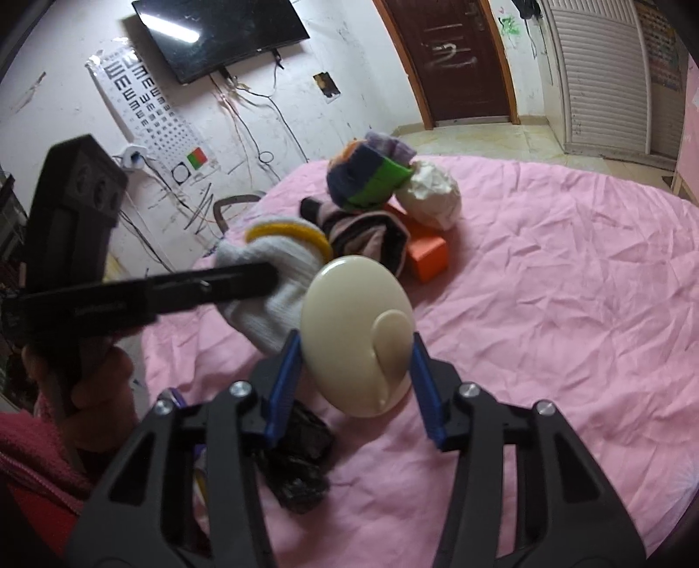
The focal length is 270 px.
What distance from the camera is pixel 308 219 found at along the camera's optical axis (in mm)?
204

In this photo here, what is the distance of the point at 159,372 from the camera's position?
0.693 feet

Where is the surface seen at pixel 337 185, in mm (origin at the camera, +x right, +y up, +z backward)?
(-12, 63, -180)

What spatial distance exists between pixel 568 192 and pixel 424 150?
81.60 inches

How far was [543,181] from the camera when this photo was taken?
0.597ft

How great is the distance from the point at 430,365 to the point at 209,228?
107.8cm

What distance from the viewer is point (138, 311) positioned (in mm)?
77

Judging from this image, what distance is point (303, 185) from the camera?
1.165ft

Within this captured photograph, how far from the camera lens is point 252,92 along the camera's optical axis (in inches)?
39.90

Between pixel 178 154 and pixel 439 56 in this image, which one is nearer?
pixel 178 154

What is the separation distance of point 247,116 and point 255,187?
356mm

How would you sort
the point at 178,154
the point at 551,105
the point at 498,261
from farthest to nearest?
the point at 551,105 → the point at 178,154 → the point at 498,261

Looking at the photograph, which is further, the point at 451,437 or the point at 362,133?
the point at 362,133

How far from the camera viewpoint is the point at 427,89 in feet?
6.37

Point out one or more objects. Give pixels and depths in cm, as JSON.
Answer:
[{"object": "orange box", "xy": [426, 258], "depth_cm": 15.8}, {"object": "cream round brush", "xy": [356, 332], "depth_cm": 10.3}, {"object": "crumpled black plastic bag", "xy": [297, 459], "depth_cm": 8.7}, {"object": "white crumpled wad", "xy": [430, 201], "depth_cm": 16.0}]

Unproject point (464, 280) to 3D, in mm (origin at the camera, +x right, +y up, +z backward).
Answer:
(69, -3, -160)

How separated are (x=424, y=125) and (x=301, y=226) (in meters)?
2.58

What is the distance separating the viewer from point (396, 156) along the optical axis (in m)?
0.17
